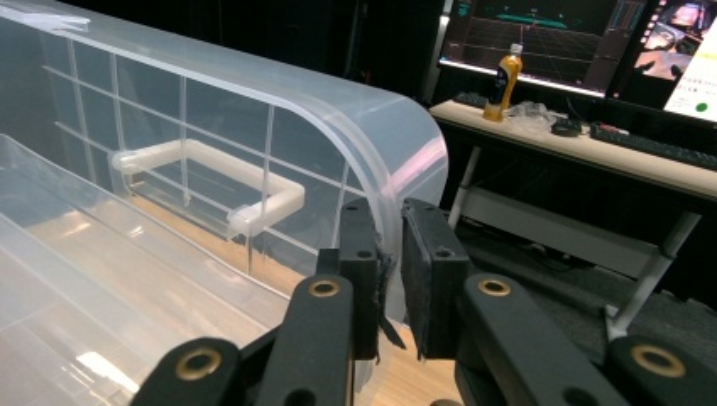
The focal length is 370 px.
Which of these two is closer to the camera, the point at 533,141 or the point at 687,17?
the point at 533,141

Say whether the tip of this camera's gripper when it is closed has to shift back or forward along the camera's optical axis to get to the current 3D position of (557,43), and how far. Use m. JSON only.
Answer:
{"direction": "forward", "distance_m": 1.141}

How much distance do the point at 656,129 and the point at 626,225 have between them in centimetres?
54.1

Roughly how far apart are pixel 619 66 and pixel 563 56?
17.3 cm

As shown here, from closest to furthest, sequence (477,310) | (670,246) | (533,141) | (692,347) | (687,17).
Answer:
(477,310) < (533,141) < (687,17) < (670,246) < (692,347)

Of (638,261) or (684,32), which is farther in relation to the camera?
(638,261)

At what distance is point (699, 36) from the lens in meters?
1.10

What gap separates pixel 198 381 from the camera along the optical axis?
0.05m

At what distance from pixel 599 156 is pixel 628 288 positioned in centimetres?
117.2

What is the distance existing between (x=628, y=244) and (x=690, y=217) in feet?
0.68

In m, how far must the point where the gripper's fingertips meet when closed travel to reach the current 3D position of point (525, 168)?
1.77

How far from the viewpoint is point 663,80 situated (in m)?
1.17

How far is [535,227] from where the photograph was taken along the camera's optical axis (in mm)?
1522

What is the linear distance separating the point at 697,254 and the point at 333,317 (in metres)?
2.22

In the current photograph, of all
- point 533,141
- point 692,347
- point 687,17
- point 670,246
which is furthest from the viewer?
point 692,347

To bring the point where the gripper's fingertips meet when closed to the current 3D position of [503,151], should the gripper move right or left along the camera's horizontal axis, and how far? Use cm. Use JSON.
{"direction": "right", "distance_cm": 37.0}

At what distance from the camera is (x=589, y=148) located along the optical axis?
1015 millimetres

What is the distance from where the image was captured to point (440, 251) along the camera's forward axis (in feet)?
0.27

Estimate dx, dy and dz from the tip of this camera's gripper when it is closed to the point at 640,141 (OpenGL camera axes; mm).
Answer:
(905, 206, -1069)

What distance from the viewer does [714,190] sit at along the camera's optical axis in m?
0.84

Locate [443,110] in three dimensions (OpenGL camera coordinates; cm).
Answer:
(26.6, 28.5, -113.6)

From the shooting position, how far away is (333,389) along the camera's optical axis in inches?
1.90

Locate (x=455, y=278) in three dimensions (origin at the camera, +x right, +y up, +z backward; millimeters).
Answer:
(21, -16, -78)

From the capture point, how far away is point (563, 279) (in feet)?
5.72

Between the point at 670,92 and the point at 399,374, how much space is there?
4.481 ft

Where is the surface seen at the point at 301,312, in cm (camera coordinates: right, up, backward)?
(-1.0, -1.9, -6.4)

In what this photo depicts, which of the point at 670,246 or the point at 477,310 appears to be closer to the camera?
the point at 477,310
